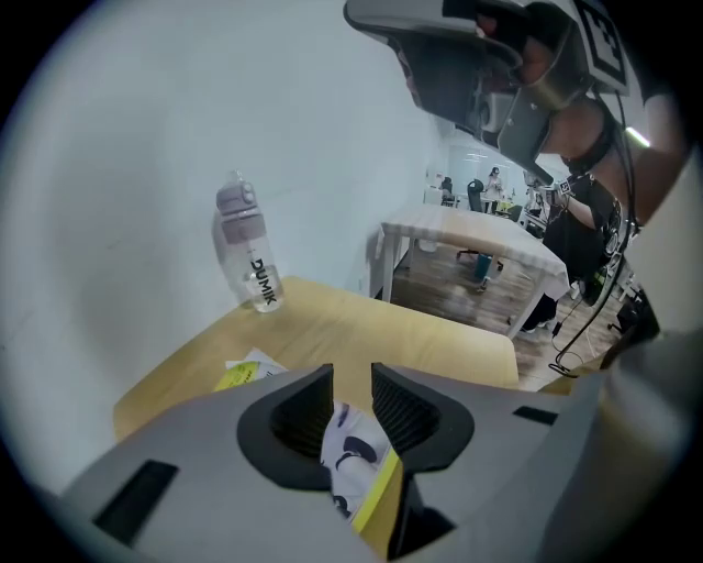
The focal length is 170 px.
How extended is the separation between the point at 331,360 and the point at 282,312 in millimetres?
176

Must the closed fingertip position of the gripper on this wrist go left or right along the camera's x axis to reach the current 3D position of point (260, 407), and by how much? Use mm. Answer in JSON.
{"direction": "left", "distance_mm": 47}

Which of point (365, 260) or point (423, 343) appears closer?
point (423, 343)

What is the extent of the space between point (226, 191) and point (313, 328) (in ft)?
0.996

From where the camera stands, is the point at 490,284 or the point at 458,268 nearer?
the point at 490,284

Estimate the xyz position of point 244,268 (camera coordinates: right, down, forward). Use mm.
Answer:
(-220, -27, 310)

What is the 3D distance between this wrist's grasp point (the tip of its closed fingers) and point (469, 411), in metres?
0.074

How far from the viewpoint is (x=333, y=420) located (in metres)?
0.167

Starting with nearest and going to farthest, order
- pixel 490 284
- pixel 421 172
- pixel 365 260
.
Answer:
pixel 365 260, pixel 490 284, pixel 421 172

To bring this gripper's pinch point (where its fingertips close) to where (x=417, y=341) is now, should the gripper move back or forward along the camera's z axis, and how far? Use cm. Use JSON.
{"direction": "forward", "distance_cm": 16.9}

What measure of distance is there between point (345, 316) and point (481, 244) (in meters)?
0.747

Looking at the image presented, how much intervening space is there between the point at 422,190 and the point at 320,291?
2.446 m

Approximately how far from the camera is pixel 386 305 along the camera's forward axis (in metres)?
0.372

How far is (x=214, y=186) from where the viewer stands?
0.265 metres

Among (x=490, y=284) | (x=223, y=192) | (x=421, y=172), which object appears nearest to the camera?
(x=223, y=192)

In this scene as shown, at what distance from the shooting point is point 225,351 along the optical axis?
273mm

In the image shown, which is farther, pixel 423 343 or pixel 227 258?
pixel 227 258

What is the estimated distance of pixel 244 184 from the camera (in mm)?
240

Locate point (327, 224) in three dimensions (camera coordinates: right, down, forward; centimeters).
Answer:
(-8.8, -22.5, 63.0)

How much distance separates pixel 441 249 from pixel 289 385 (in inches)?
111.75

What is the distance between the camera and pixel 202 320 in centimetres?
31.3

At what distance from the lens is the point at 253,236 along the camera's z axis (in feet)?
0.944

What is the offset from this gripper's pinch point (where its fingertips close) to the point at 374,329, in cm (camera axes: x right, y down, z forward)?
(3.8, 3.9, 20.4)

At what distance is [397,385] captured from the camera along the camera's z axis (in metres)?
0.078

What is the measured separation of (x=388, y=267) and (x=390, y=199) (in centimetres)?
52.6

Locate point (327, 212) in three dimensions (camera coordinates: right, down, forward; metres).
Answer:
(-0.087, -0.267, 0.609)

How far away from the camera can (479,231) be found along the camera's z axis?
0.760 meters
